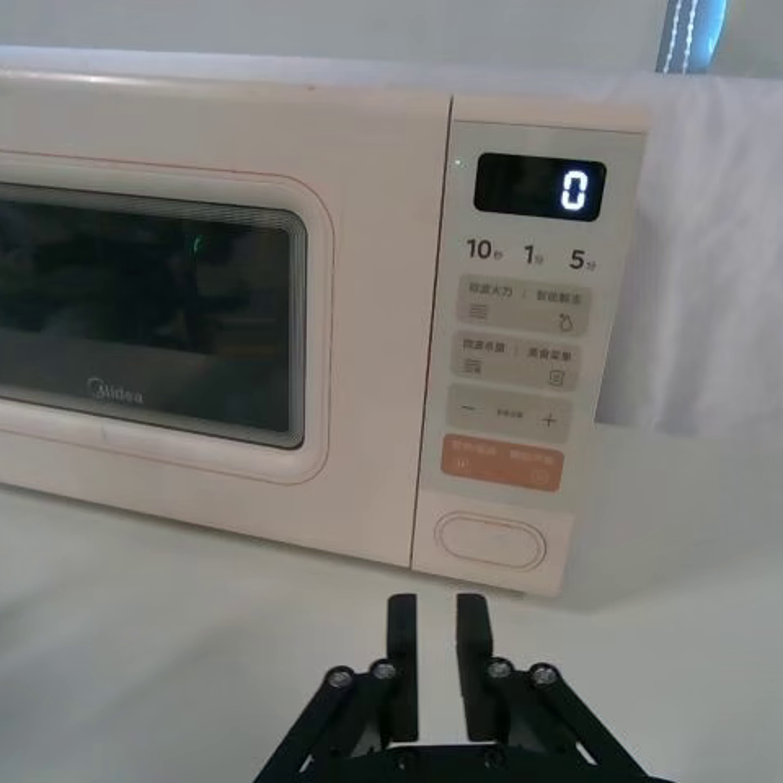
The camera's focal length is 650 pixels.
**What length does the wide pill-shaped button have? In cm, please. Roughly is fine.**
Judging from the image, the wide pill-shaped button is about 6 cm long.

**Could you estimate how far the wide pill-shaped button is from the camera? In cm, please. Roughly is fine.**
The distance from the camera to the wide pill-shaped button comes out to 33 cm.

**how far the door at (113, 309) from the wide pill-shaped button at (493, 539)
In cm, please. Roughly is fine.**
Measured in 3D, the distance from the door to the wide pill-shaped button is 24 cm.

